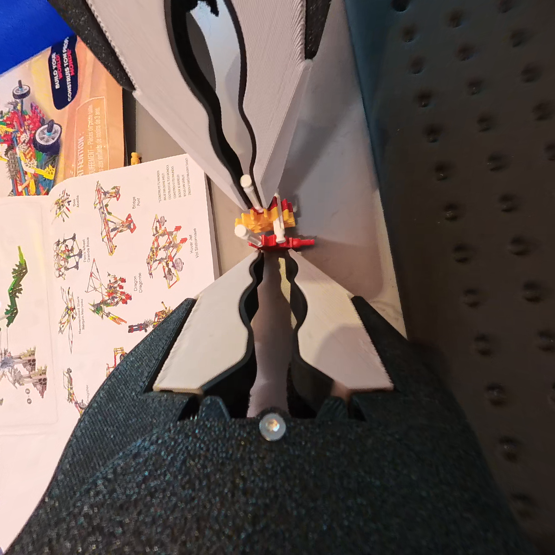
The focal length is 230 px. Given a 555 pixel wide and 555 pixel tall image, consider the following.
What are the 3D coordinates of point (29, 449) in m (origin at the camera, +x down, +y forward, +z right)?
(0.134, 0.181, -0.193)

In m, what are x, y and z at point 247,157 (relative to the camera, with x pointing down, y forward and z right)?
(-0.088, 0.172, -0.022)

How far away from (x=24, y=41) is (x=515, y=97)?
0.405m

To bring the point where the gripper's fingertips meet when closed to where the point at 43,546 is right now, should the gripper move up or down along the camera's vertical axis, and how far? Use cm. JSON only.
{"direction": "down", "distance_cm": 6.0}

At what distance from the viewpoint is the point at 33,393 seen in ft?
0.599

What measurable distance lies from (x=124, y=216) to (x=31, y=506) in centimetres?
22.8

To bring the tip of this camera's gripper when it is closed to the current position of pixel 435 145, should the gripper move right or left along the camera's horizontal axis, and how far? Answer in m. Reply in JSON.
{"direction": "right", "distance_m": 0.084}

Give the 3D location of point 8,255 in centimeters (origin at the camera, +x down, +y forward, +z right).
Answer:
(-1.8, 19.0, -22.0)

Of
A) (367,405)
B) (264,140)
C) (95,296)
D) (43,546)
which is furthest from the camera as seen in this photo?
(95,296)

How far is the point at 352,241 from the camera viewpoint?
0.148m

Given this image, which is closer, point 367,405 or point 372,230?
point 367,405

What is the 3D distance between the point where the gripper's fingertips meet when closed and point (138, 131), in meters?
0.169

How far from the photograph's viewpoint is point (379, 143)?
139 mm

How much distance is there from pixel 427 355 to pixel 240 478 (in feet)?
0.370

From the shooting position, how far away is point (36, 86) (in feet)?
0.717

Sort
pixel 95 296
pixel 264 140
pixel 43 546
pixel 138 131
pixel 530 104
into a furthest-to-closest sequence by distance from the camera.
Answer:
pixel 138 131, pixel 95 296, pixel 530 104, pixel 264 140, pixel 43 546

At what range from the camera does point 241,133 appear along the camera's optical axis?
176mm

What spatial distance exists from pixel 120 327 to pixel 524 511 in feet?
0.757

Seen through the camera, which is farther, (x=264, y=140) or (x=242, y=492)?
(x=264, y=140)

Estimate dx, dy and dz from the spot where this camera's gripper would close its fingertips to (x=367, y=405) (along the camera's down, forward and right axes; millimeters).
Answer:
(48, -93, 23)

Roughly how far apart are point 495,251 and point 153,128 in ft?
0.827

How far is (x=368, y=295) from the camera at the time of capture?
0.142 m

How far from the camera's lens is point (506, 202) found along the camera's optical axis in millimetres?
113

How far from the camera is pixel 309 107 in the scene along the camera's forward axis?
166 mm

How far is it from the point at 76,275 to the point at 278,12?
0.200 m

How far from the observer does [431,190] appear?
0.403 feet
